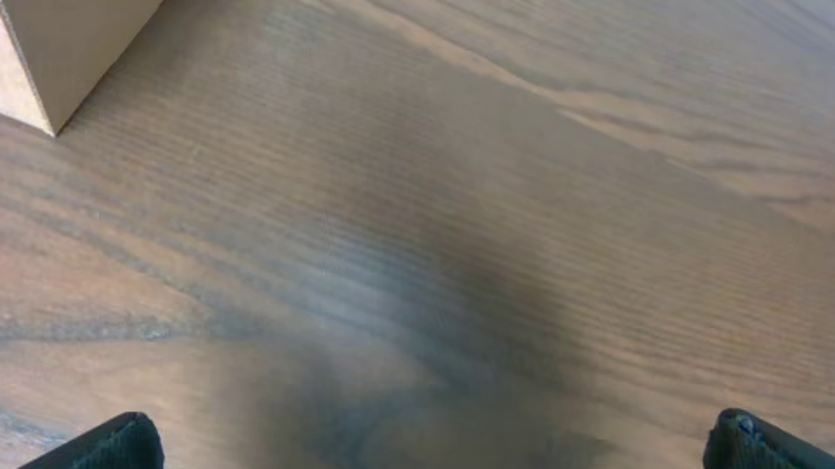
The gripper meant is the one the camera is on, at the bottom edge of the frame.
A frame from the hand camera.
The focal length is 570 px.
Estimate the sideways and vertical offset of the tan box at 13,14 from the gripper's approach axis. left 134 mm; up 65 mm
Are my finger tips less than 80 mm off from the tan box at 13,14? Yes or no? no
